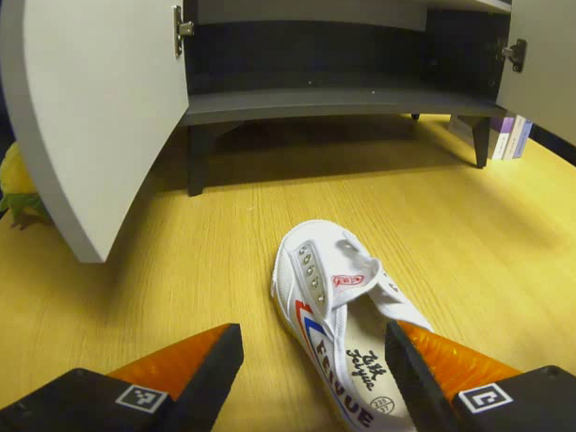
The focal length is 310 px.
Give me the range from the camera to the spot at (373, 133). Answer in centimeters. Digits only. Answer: 55.0
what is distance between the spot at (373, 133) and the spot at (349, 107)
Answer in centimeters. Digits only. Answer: 25.3
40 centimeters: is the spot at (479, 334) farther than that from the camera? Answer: no
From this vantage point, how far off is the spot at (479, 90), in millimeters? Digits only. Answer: 394
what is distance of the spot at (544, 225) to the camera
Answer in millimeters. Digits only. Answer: 309
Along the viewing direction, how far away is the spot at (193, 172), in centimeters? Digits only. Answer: 37.2
